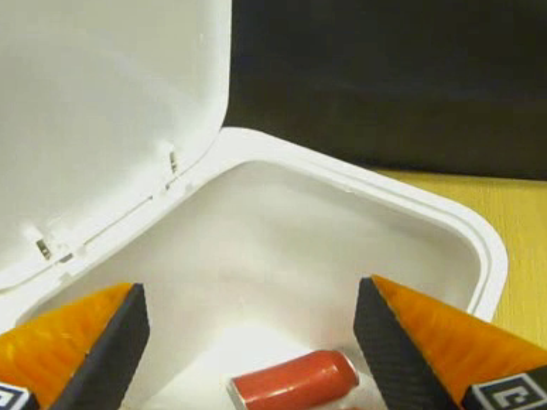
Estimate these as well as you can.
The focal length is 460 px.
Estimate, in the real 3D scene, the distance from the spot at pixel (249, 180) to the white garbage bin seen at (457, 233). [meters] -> Roughly 0.123 meters in a straight line.
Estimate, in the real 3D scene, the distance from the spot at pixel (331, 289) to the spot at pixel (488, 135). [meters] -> Roughly 0.320 meters in a straight line.
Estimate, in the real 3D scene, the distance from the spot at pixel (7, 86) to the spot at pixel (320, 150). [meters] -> Roughly 0.461 meters in a straight line.
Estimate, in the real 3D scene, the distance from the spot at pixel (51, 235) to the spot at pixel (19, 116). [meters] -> Roughly 0.069 meters in a straight line.
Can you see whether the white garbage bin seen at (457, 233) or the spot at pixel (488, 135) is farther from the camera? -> The spot at pixel (488, 135) is more distant.
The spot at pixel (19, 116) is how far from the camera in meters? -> Its depth is about 0.150 meters.
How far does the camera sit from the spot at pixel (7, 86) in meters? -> 0.139 meters, roughly.
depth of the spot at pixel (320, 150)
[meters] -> It's 0.572 meters away.
